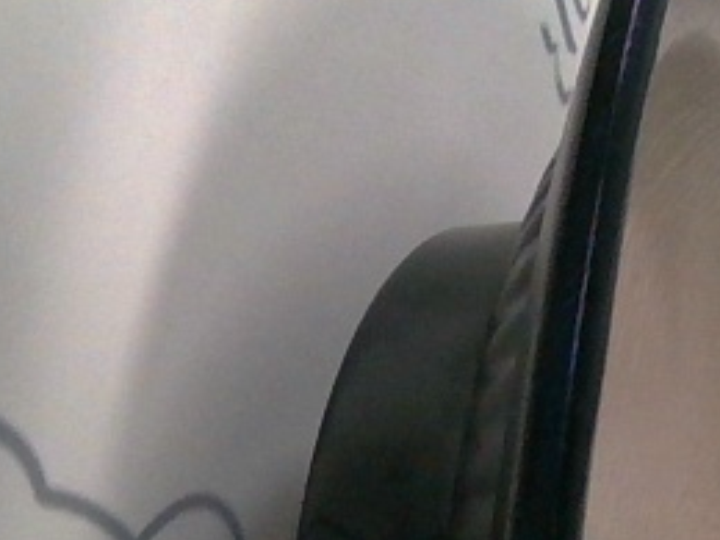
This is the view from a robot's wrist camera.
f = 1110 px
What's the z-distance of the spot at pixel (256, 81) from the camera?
roughly 160 mm
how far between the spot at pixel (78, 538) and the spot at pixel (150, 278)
roughly 34 mm
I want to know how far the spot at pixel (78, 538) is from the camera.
roughly 133 mm
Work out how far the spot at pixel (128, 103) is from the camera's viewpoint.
roughly 136 mm
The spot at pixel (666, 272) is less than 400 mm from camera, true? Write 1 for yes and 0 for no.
1
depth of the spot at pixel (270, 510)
roughly 168 mm
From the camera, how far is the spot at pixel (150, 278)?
roughly 141 mm
